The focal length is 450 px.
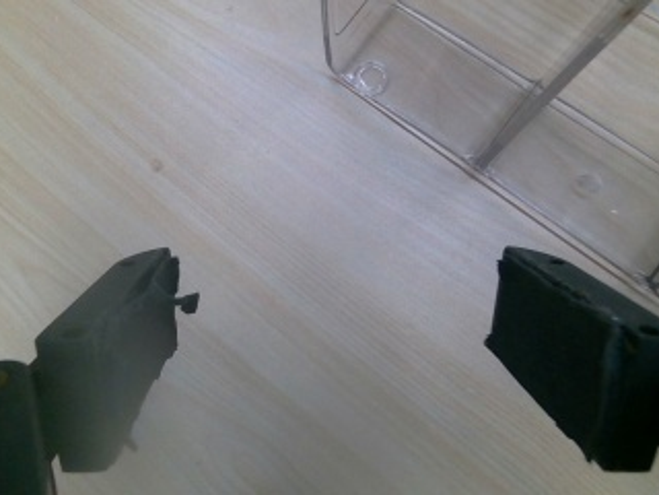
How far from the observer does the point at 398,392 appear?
0.625ft

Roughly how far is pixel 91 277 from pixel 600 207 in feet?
0.743

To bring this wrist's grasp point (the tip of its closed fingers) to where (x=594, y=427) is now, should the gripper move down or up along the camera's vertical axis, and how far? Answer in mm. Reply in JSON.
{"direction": "down", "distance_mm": 22}

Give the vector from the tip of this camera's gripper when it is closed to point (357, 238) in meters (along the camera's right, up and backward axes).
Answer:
(0.012, 0.010, -0.085)

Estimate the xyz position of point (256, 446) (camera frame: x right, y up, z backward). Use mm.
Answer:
(-32, -86, -191)

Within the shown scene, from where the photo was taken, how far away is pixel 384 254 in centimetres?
19.6

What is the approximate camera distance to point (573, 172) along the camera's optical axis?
195 millimetres

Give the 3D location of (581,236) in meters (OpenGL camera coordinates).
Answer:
(0.104, 0.005, -0.193)

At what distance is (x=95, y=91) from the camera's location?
0.212m

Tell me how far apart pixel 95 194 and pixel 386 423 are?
0.169 meters

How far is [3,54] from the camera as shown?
219 mm

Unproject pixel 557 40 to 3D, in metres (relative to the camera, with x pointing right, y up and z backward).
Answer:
(0.099, 0.090, -0.202)

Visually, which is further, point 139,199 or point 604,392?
point 139,199

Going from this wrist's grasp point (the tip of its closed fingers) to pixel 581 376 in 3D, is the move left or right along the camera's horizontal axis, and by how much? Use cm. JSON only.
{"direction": "right", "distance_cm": 4.1}

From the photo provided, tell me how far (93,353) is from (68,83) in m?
0.204

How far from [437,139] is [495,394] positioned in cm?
11.0

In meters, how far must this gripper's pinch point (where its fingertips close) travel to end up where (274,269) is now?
0.089

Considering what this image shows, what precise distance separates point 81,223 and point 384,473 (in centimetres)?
17.7

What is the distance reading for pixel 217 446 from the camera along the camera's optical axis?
0.630ft

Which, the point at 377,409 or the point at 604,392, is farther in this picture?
the point at 377,409

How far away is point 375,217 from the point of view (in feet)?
0.650

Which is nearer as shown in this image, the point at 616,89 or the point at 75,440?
the point at 75,440

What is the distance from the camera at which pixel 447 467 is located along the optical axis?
0.613ft

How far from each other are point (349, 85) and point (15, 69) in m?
0.172

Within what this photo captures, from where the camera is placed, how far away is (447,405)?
18.9cm
